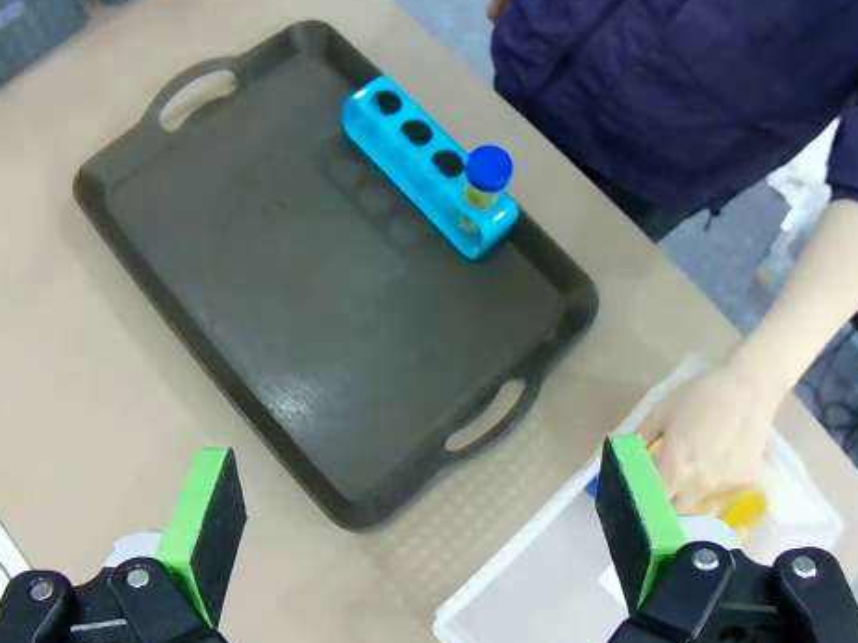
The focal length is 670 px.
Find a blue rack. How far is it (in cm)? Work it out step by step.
Location: (395, 132)
Endpoints: (355, 93), (501, 238)
Size in pixels = sqrt((501 - 355)^2 + (238 - 93)^2) = 206 px
True size: about 17.3 cm
Distance = focal length * true size / size in pixels = 670 * 17.3 / 206 = 56.3 cm
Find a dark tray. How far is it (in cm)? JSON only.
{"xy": [341, 323], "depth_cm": 54.1}
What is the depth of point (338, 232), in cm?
56.7
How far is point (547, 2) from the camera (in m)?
0.61
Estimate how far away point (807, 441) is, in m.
0.54
